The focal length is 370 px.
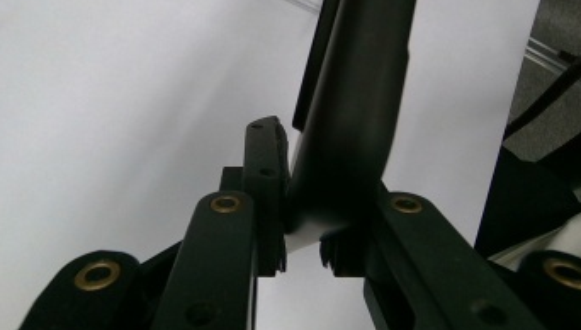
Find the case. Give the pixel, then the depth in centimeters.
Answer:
(354, 91), 6.4 centimeters

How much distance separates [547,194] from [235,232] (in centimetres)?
40.6

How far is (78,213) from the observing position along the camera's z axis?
0.221 meters

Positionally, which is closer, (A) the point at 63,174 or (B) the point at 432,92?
(A) the point at 63,174

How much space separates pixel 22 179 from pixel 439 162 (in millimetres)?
284

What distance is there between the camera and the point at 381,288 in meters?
0.081

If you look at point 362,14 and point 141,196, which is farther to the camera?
point 141,196

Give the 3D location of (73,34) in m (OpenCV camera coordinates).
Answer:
(-0.154, -0.093, 0.250)

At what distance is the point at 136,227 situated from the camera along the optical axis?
22.6cm

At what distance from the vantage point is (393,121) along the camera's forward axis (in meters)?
0.068

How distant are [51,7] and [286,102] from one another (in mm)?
183

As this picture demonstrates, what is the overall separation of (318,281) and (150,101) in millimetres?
165

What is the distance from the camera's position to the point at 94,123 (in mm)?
237

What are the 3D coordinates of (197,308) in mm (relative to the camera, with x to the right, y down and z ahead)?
(-14, 21, 54)

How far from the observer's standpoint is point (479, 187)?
282 mm

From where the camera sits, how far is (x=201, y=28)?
27.1 cm

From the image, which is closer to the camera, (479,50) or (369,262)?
(369,262)

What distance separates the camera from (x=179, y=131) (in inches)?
9.74
